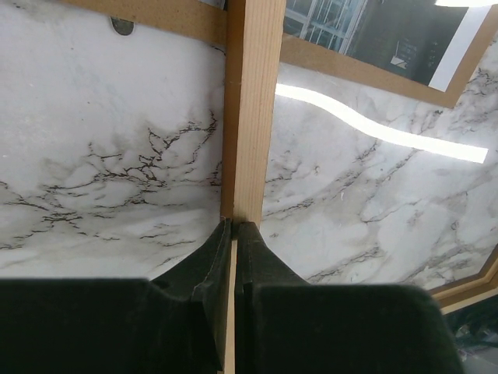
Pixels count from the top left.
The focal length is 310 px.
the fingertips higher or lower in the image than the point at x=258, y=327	higher
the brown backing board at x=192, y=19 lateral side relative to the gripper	left
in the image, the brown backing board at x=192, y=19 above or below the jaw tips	above
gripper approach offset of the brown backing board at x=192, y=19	4 cm
